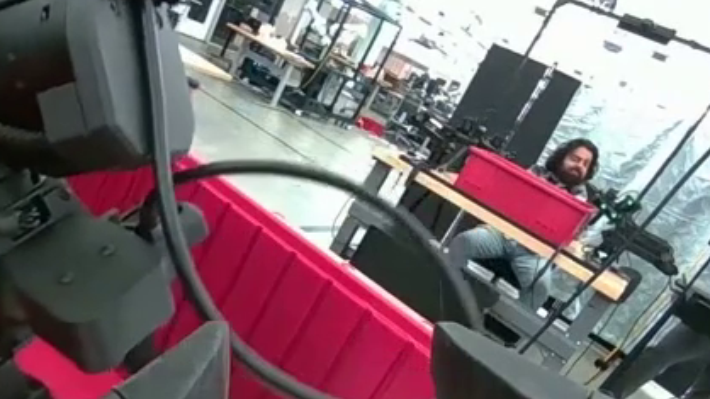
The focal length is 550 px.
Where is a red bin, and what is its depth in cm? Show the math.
Pixel: (517, 194)
Edge pixels: (465, 165), (580, 230)
Span in pixels = √((580 − 465)² + (230 − 165)²) = 132 px
Real span ≈ 53.4 cm
Depth = focal length × real span / span in pixels = 550 × 53.4 / 132 = 222.5 cm
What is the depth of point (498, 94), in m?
3.494
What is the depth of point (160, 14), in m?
0.199
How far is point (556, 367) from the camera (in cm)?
237.9
